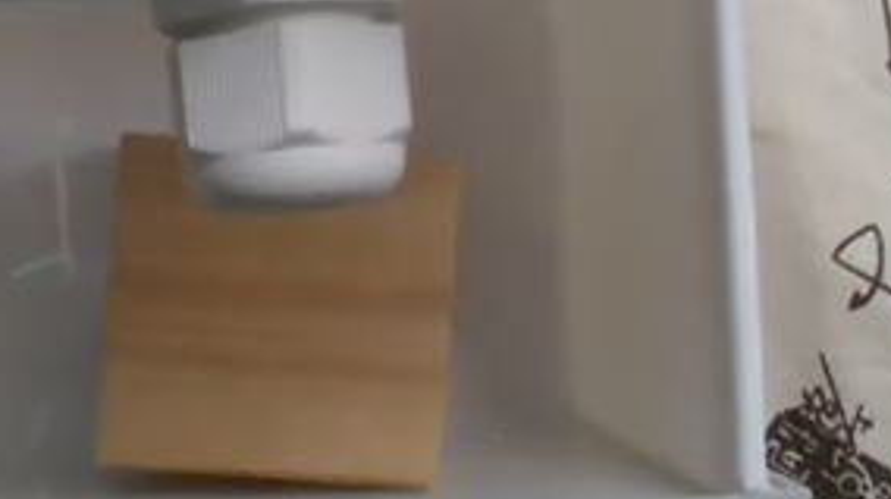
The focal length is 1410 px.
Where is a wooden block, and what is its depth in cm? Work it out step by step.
Position in the image: (277, 309)
Edge pixels: (111, 301), (449, 325)
Size in the image = sqrt((449 - 111)**2 + (325 - 301)**2) = 339 px
Actual size ~ 5.7 cm
Distance from the camera = focal length * actual size / size in the image = 1410 * 5.7 / 339 = 23.7 cm
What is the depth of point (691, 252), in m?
0.246
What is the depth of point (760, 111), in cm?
32.0
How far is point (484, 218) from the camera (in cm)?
31.3
